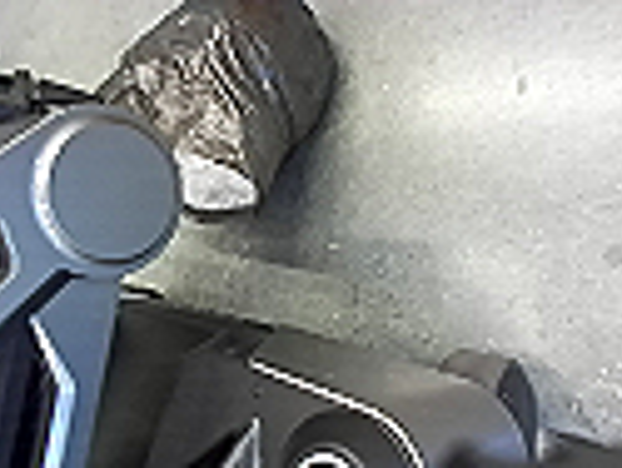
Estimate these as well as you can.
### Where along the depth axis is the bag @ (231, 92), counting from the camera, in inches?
21.5 inches

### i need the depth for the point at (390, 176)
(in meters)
0.596 meters

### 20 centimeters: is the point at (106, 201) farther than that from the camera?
yes

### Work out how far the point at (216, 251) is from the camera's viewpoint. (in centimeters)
77.4 centimeters

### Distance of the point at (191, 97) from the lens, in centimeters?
55.1 centimeters

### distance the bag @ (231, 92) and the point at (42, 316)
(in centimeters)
35.0 centimeters

